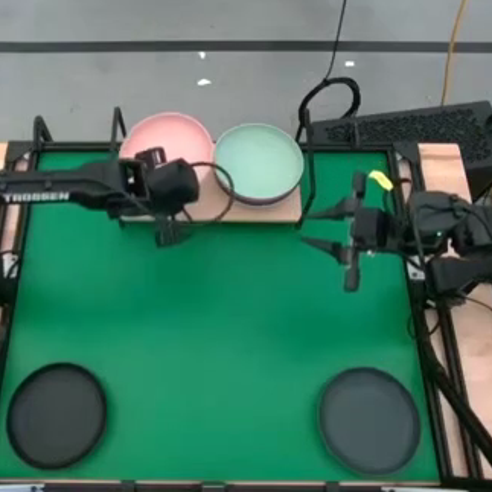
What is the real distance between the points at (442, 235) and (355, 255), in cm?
13.1
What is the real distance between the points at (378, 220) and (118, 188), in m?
0.37
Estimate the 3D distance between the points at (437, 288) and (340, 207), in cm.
32.4
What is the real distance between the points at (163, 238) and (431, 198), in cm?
45.3
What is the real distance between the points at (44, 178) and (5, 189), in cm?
5.6
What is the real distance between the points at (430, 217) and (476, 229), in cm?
10.7
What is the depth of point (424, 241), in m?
0.67
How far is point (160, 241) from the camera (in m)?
0.89
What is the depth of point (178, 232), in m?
0.88
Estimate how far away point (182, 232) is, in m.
0.88
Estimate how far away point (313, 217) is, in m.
0.76
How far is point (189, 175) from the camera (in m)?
0.78
